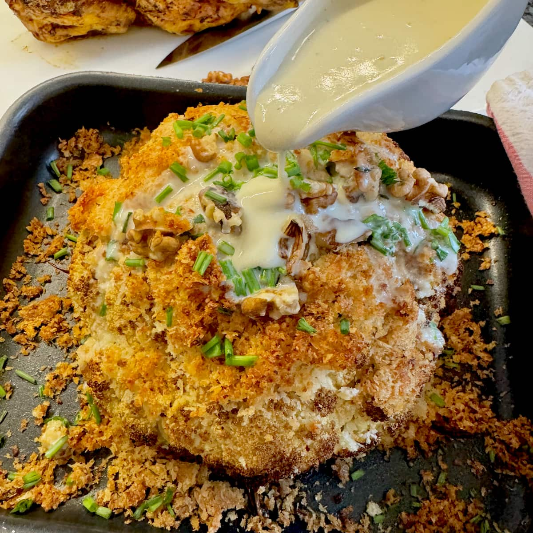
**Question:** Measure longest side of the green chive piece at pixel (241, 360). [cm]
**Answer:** 1.4 cm.

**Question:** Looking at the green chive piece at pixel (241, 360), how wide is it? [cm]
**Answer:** 0.4 cm.

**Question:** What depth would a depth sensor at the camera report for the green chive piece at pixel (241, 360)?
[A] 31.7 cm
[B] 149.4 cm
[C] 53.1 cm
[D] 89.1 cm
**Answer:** [A] 31.7 cm

